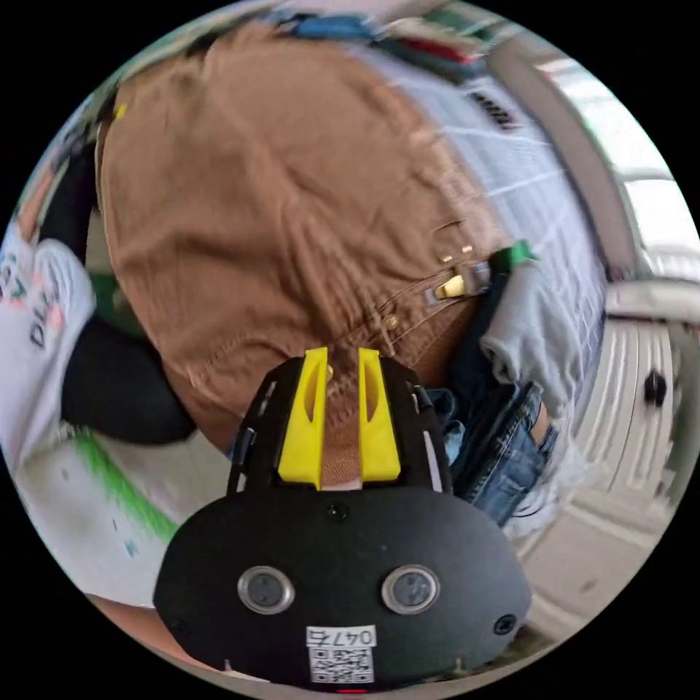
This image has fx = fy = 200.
Prompt: Does the surface at (191, 364) lie beyond 0.4 m of the camera?
Response: Nope

Prompt: Estimate the camera's range to the surface at (397, 273).
Response: 0.372 m

Prompt: Range to the surface at (199, 232)?
Response: 0.232 m

